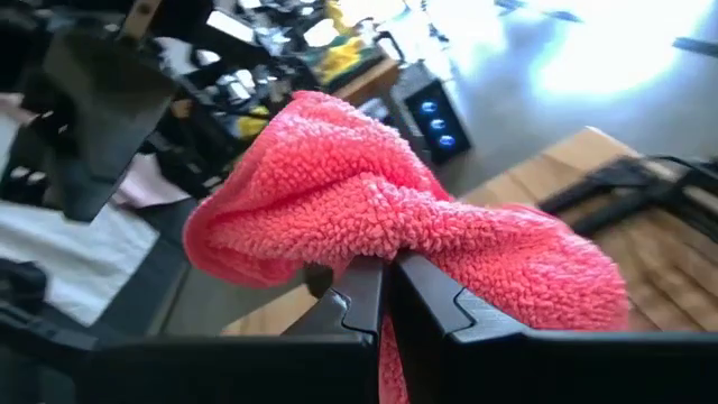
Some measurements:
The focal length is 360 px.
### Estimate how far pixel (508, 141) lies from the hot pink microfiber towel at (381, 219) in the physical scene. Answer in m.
roughly 2.12 meters

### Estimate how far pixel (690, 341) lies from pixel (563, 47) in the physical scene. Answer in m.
roughly 2.89 meters

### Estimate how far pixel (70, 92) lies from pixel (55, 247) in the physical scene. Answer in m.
roughly 3.02 meters

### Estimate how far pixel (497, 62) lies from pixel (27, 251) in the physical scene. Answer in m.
roughly 3.51 meters

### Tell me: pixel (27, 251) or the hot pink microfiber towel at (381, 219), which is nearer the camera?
the hot pink microfiber towel at (381, 219)

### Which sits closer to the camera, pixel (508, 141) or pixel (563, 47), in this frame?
pixel (508, 141)

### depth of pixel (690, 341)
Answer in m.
roughly 0.04 meters

